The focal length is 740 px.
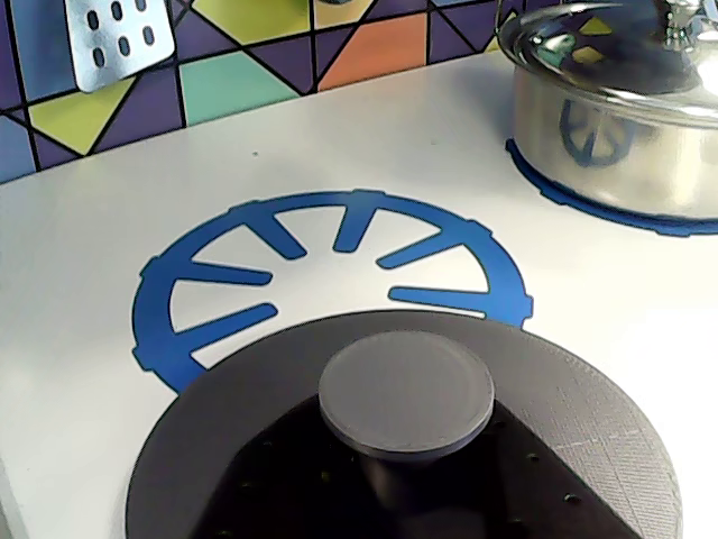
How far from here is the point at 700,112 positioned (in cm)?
22.4

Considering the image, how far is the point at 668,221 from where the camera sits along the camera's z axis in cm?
25.7
